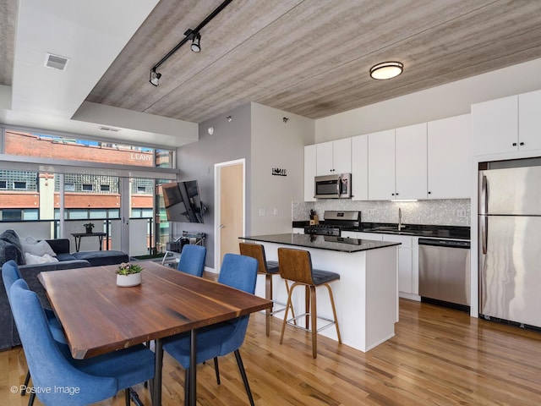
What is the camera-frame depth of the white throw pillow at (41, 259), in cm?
332.8
